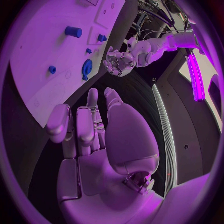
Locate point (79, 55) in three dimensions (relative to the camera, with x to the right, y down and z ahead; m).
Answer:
(-0.103, -0.150, 0.161)

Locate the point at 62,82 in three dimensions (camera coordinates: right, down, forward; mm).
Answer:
(-151, -74, 156)

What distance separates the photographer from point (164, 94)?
1.62 metres

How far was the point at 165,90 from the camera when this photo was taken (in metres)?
1.66

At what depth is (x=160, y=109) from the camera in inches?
58.06

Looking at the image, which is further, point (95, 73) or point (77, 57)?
point (95, 73)

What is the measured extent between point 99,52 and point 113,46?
0.671 feet

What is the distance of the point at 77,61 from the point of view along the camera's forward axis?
0.17m

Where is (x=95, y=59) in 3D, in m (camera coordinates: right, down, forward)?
(-0.077, -0.211, 0.270)

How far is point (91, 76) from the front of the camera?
34.9cm

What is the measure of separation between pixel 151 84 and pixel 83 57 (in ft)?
9.77

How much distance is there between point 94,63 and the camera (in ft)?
0.94

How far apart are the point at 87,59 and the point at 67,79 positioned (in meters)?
0.11

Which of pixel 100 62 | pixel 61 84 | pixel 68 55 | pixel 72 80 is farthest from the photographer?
pixel 100 62

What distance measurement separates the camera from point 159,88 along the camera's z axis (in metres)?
1.99

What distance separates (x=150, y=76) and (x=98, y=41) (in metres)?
2.93

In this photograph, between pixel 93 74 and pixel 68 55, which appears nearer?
pixel 68 55

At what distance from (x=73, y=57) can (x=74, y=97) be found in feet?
0.61

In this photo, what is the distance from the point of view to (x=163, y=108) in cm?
144.4

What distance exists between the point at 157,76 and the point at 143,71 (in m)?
0.80

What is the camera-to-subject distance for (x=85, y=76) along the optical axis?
0.839 feet

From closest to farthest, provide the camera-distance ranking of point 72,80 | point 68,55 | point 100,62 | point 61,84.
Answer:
point 68,55, point 61,84, point 72,80, point 100,62
